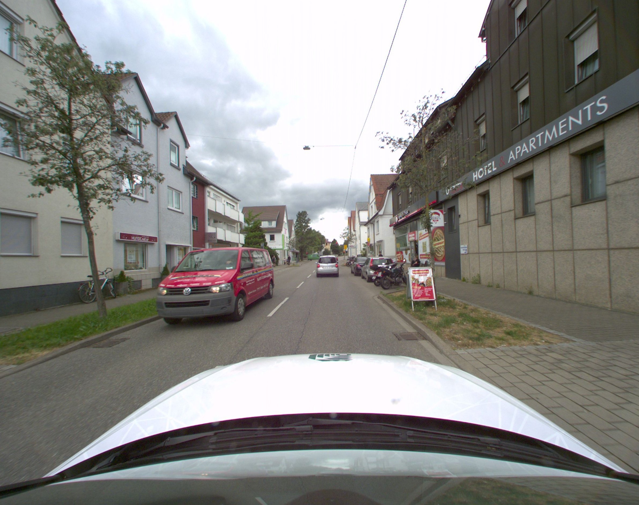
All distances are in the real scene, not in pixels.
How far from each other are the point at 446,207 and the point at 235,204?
91.8 ft

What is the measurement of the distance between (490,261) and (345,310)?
665cm

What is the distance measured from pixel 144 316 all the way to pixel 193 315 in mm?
1309

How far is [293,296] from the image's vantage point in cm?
1005

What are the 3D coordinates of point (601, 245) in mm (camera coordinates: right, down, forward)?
(6555, -149, 5839)

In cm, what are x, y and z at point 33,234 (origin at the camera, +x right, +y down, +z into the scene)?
(-916, -55, 858)

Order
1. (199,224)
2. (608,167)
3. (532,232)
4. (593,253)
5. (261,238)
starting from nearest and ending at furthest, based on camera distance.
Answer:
(608,167)
(593,253)
(532,232)
(199,224)
(261,238)

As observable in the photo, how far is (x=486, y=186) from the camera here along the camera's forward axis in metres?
10.1

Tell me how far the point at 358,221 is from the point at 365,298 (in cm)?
4527

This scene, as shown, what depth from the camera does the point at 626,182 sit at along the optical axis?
5303 mm

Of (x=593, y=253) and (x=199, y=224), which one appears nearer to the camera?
(x=593, y=253)

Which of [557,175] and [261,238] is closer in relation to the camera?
[557,175]

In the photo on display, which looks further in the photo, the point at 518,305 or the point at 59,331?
the point at 518,305

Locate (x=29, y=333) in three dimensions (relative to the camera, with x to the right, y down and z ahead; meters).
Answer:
(-6.35, 1.76, 5.85)

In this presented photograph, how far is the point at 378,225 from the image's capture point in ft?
108

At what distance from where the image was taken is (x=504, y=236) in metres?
9.14

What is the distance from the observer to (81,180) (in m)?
6.47

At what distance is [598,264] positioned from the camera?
5919 millimetres

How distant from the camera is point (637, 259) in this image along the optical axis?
514 cm

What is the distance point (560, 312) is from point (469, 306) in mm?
1836

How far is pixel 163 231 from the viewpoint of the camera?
15334mm

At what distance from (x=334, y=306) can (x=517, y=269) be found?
20.7 feet

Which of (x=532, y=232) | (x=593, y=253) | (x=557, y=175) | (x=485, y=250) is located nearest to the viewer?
(x=593, y=253)
